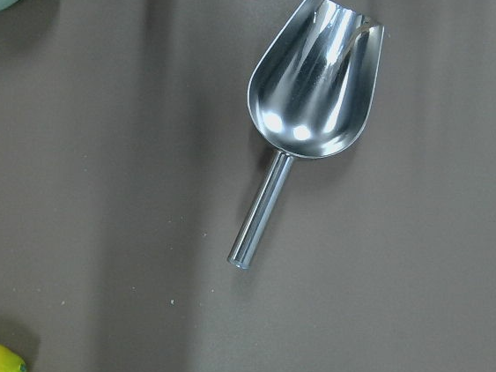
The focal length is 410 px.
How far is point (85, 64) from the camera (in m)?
0.36
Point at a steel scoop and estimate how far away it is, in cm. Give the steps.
Pixel: (314, 92)
Edge pixels: (228, 260), (353, 10)
Size in the image = sqrt((353 - 228)**2 + (260 - 10)**2) = 280 px
Actual size ~ 23.2 cm
Depth = focal length * actual size / size in the image = 410 * 23.2 / 280 = 34.0 cm
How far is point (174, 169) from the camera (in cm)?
36.3
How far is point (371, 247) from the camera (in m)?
0.36
